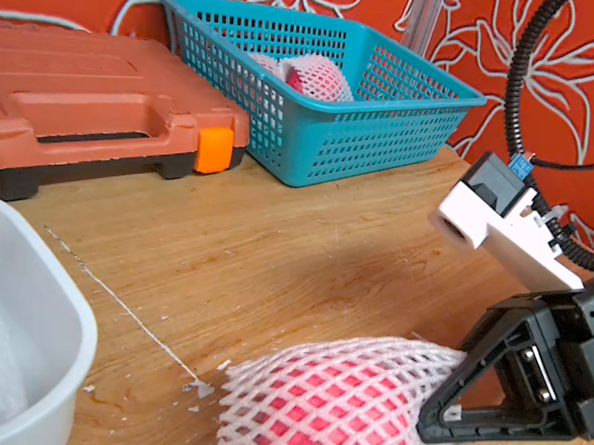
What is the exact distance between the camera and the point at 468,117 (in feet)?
2.603

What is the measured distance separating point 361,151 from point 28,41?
0.312 metres

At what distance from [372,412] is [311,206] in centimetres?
29.7

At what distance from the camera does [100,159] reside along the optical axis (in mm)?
400

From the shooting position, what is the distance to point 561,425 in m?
0.206

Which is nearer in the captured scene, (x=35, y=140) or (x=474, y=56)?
(x=35, y=140)

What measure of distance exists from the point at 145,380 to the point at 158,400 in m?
0.015

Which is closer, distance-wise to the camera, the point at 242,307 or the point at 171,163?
the point at 242,307

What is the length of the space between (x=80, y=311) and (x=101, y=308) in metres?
0.095

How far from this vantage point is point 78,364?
210mm

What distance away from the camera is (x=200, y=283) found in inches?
14.16

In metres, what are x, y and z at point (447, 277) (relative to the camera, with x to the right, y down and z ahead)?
(0.150, 0.051, 0.439)

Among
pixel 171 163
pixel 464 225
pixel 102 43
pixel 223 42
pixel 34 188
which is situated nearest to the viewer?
pixel 464 225

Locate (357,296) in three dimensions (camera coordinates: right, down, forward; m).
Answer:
(0.053, 0.058, 0.387)

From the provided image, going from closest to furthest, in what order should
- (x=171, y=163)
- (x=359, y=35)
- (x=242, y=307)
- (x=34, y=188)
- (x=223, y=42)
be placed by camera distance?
(x=242, y=307)
(x=34, y=188)
(x=171, y=163)
(x=223, y=42)
(x=359, y=35)

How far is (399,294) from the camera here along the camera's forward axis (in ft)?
1.314

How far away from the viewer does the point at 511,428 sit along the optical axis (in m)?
0.208

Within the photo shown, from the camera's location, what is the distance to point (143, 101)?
445 millimetres

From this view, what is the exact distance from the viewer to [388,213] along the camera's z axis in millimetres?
511

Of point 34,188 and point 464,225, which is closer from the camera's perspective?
point 464,225

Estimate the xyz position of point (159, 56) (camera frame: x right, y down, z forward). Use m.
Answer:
(-0.134, -0.158, 0.533)

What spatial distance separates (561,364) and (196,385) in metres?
0.206

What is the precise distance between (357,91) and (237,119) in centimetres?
36.5
